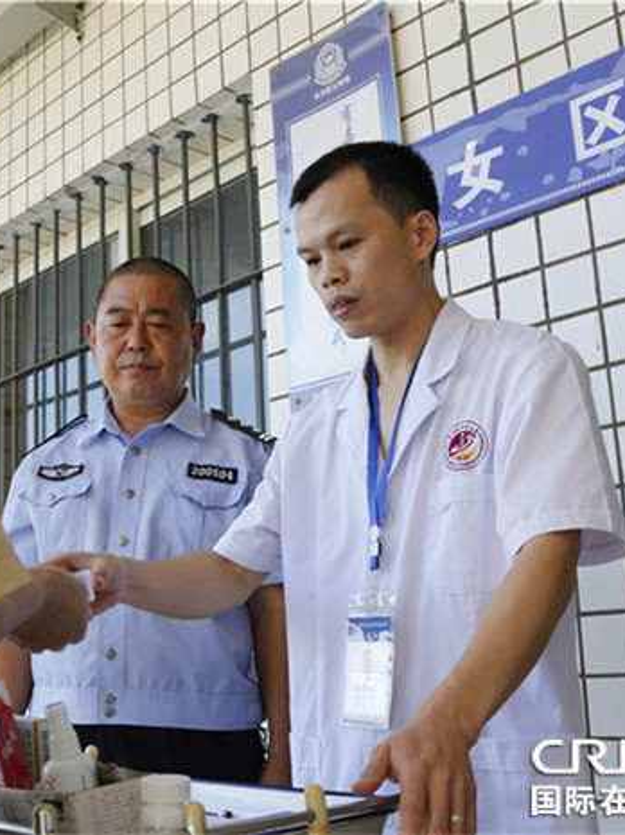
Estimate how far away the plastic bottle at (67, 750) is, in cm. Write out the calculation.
Opposite edges: (61, 702), (61, 795)
Real size ≈ 9.9 cm
Apparent size = 795 - 702 = 93 px
Focal length ≈ 980 px
Depth = focal length · real size / apparent size = 980 · 9.9 / 93 = 104.3 cm
